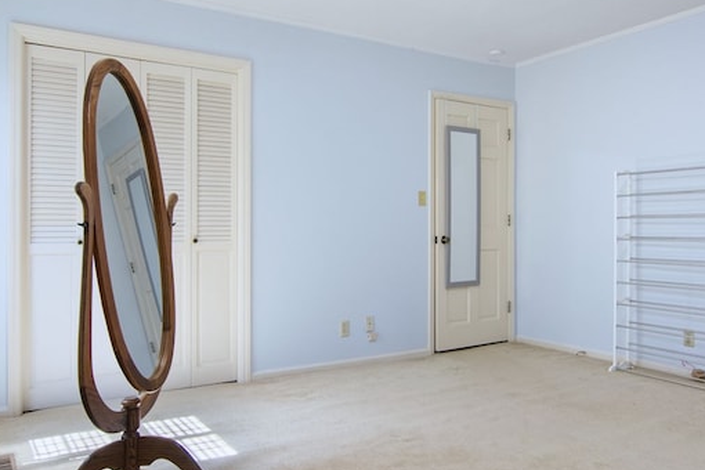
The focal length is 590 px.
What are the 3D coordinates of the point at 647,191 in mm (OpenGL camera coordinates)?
(2117, 312, -4157)

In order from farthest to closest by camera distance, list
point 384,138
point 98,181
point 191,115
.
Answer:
point 384,138, point 191,115, point 98,181

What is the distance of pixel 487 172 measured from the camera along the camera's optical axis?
5027 mm

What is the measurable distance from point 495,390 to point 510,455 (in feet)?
3.48

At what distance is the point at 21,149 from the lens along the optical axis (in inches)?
130

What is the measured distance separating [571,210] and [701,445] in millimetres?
2319

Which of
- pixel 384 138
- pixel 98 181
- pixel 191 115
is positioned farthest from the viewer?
pixel 384 138

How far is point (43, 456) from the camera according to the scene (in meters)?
2.71

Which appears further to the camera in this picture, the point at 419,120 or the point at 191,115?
the point at 419,120

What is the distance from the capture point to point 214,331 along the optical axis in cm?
387

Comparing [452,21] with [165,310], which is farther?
[452,21]

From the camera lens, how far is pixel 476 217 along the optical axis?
16.2 ft

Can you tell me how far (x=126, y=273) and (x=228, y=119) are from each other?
1.94 meters

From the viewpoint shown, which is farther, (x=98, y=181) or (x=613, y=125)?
(x=613, y=125)

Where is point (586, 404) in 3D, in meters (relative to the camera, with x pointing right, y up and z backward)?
(1.35, -0.98, -3.37)

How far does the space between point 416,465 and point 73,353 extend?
2.08 metres

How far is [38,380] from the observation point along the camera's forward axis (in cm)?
338

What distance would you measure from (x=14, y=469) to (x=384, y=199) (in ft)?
9.29

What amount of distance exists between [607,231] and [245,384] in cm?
286

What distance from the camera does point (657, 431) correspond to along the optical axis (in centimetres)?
291

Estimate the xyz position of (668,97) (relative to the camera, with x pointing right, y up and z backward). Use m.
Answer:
(2.19, 0.96, -4.02)

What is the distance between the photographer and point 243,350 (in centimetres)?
391

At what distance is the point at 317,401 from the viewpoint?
11.4 ft
